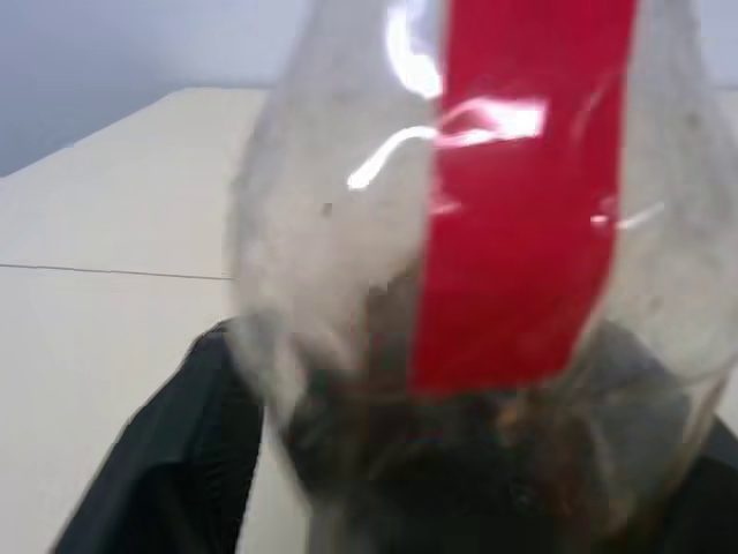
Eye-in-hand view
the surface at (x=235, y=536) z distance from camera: 7.1 cm
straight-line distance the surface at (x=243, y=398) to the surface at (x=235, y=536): 2.1 cm
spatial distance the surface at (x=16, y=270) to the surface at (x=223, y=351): 23.6 cm
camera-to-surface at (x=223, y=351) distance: 7.4 cm
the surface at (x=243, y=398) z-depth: 7.4 cm
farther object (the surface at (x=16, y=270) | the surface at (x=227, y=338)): The surface at (x=16, y=270)
